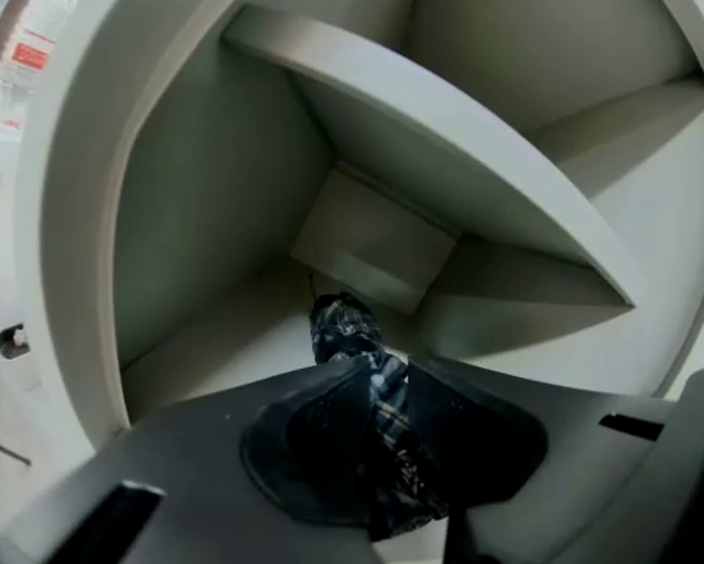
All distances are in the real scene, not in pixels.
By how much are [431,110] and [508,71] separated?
31.6 centimetres

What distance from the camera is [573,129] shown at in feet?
0.57

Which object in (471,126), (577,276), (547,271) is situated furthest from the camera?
(547,271)

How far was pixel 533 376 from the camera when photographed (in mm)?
156

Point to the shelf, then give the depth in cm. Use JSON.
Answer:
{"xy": [429, 128], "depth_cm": 6.5}

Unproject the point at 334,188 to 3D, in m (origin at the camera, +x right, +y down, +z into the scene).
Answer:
(-0.036, -0.177, 0.404)

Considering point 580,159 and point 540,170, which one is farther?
point 580,159

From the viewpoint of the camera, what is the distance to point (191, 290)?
17.3 cm

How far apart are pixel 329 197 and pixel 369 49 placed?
0.37 meters

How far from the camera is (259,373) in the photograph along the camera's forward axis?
0.18 meters

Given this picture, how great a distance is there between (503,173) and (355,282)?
396 mm

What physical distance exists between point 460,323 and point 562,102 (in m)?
0.36

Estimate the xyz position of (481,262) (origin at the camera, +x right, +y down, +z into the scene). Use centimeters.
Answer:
(19.8, -2.6, 30.6)

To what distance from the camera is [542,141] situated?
0.24 metres

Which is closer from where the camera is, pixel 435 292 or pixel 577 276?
pixel 577 276

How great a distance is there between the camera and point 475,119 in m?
0.06

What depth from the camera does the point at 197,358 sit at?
0.526 feet

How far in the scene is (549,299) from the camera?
0.17 m
